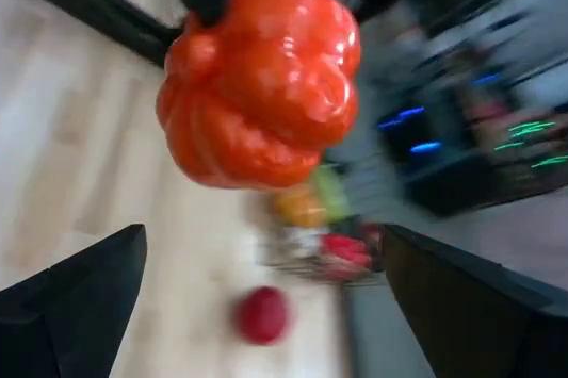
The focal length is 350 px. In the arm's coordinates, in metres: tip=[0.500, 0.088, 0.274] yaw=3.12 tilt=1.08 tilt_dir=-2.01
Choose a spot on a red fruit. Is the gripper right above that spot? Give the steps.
Red fruit: pixel (263, 307)
Spot straight below the gripper: (53, 347)
Error right in the picture ≈ 0.207 m
Error up in the picture ≈ 0.057 m
Picture right, in the arm's axes = (cos(yaw), sin(yaw)) = (cos(3.12), sin(3.12)) = (-1.000, 0.022)
Picture up, in the arm's axes = (-sin(yaw), cos(yaw)) = (-0.022, -1.000)
Move = error right × picture right + error up × picture up = 0.207 × (-1.000, 0.022) + 0.057 × (-0.022, -1.000) = (-0.208, -0.052) m
Target = tip + move = (0.500, 0.088) + (-0.208, -0.052) = (0.292, 0.036) m
Length of the move = √((-0.208)² + (-0.052)²) = 0.214 m
Lined up (within 0.02 m)? 0.214 ≥ 0.02, so no
